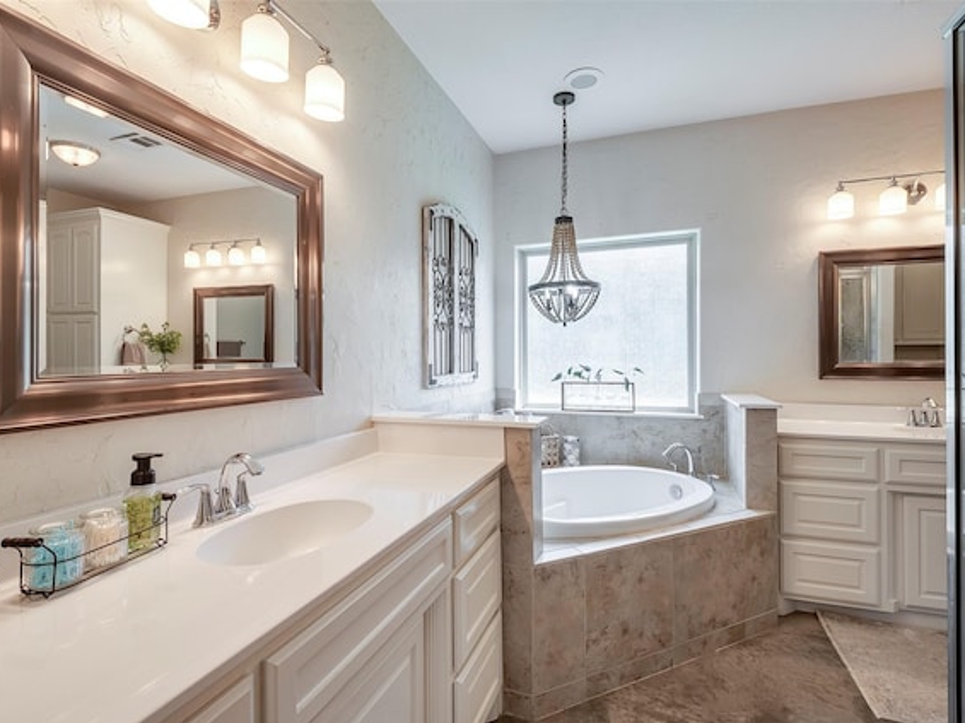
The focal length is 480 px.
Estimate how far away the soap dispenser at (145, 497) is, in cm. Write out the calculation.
Endpoints: (142, 452), (142, 551)
True span ≈ 19.8 cm
Apparent span = 551 - 452 = 99 px
Distance from the camera = focal length * true span / apparent span = 480 * 19.8 / 99 = 96.0 cm
